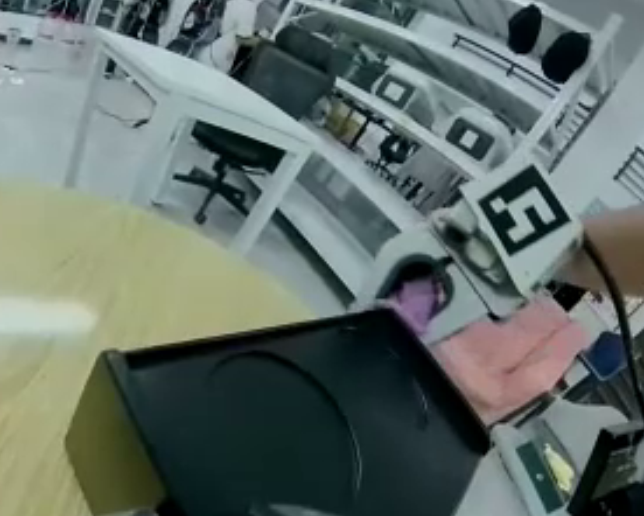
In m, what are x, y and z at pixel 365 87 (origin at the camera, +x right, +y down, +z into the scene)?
(0.314, -1.088, 2.347)

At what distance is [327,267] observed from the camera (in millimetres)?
2616

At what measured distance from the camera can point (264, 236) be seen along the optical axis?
237.8cm

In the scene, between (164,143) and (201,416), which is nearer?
(201,416)

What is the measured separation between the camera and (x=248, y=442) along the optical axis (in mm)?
127

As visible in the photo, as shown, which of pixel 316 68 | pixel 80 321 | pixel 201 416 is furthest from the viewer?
pixel 316 68

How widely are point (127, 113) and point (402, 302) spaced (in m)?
3.452

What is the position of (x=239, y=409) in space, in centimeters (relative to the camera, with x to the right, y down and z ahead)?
(-3.2, 6.4, 13.7)

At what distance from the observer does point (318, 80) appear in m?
2.148

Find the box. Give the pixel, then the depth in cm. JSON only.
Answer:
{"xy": [318, 416], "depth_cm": 16.7}

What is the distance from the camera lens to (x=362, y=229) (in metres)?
3.100

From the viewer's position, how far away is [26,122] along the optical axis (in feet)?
5.951

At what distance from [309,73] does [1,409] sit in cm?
235.1

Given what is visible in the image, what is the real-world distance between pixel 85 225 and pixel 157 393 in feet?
0.741

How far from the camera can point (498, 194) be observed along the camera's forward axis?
28.5cm

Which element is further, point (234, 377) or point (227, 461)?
point (234, 377)

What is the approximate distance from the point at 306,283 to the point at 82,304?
2.023 metres

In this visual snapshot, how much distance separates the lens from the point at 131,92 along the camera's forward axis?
3.593 metres
